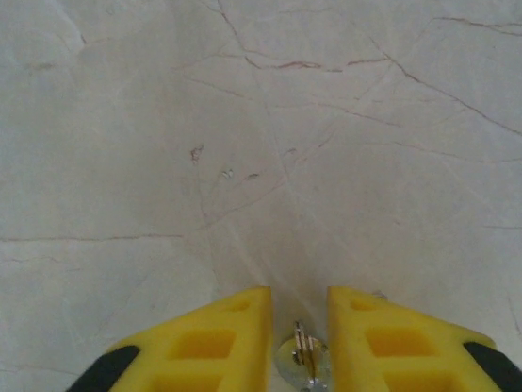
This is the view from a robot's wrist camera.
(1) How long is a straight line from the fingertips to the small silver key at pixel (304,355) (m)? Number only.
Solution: 0.014
